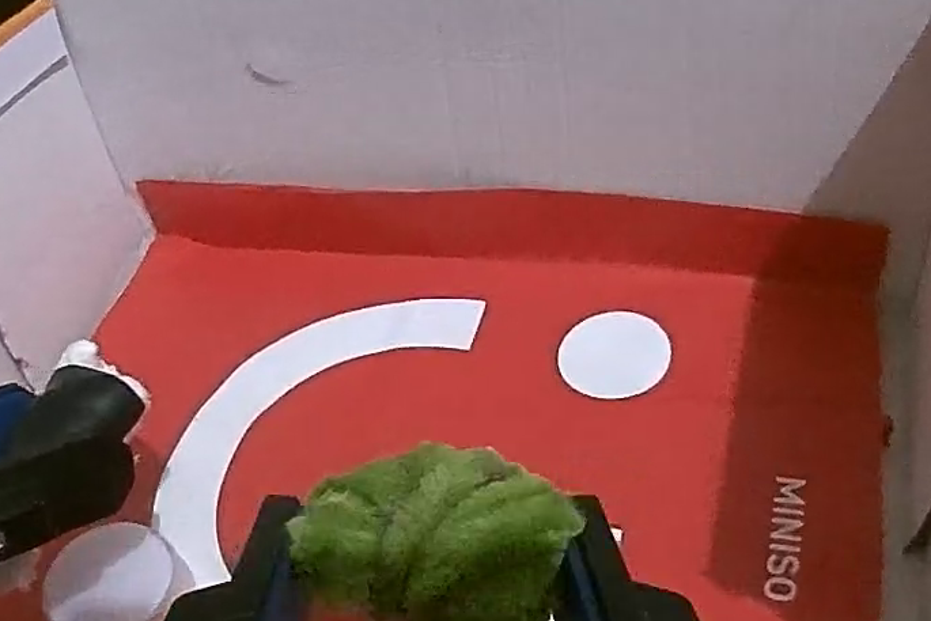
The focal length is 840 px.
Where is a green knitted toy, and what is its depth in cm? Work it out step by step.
Location: (442, 541)
Edge pixels: (323, 481), (550, 597)
Apparent size = √((550 − 323)² + (597 − 481)²) = 255 px
Real size ≈ 3.4 cm
Depth = focal length × real size ÷ apparent size = 840 × 3.4 ÷ 255 = 11.2 cm
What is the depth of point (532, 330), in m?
0.250
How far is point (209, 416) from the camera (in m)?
0.250
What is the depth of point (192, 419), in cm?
25.1
